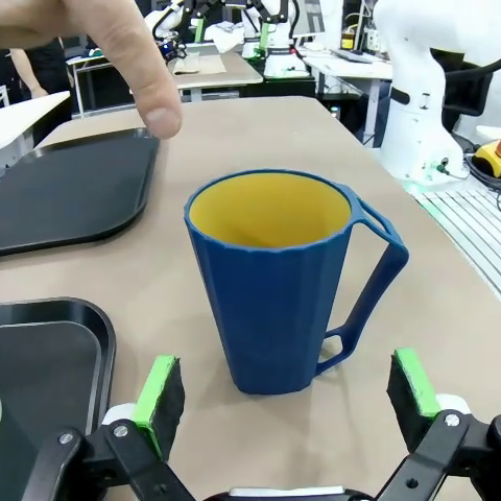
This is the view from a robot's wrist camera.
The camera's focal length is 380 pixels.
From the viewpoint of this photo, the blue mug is 219 millimeters away.
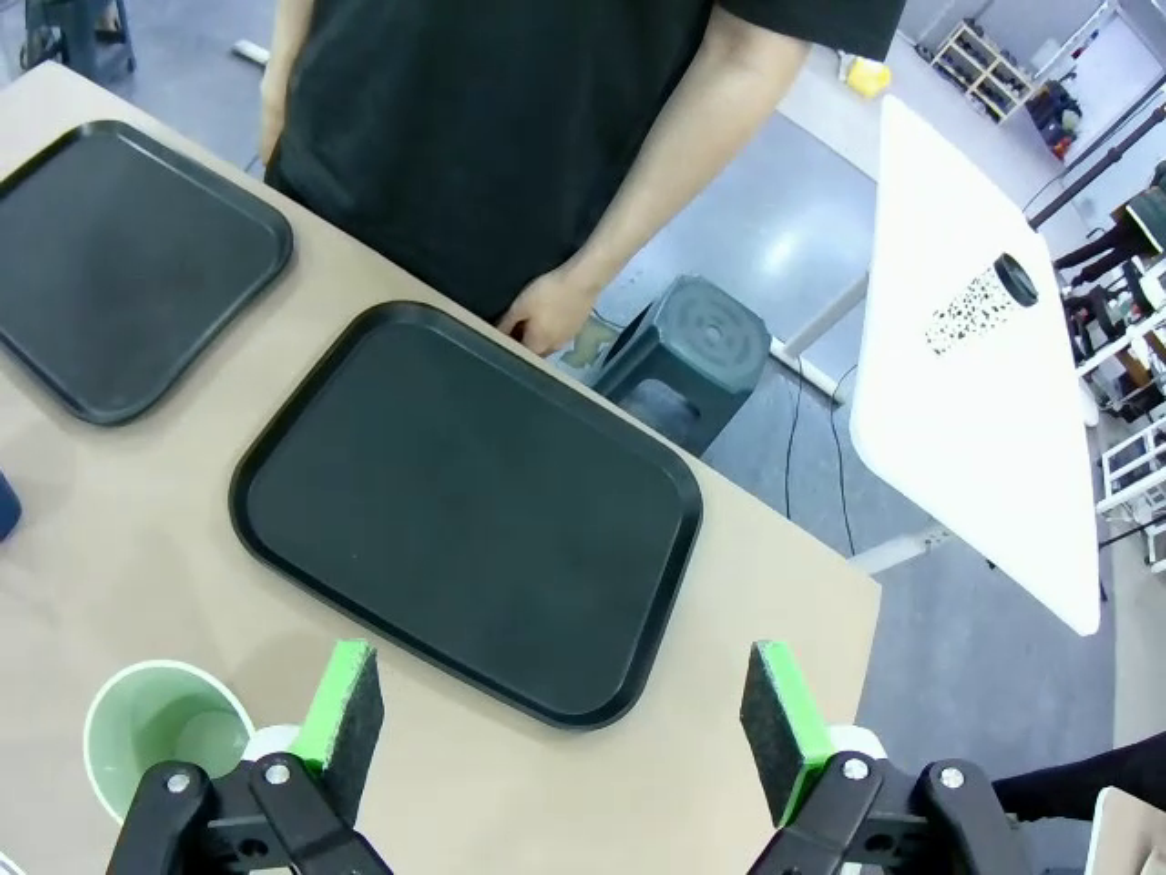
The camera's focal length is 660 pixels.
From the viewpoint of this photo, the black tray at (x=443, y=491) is 498 millimeters away.
